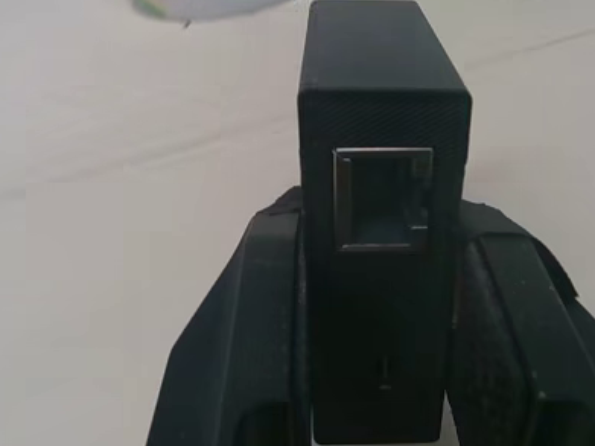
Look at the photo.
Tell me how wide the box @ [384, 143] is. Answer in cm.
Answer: Around 1.9 cm.
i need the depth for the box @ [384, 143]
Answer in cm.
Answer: Around 7.2 cm.
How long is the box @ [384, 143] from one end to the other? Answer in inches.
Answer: Around 2.7 in.
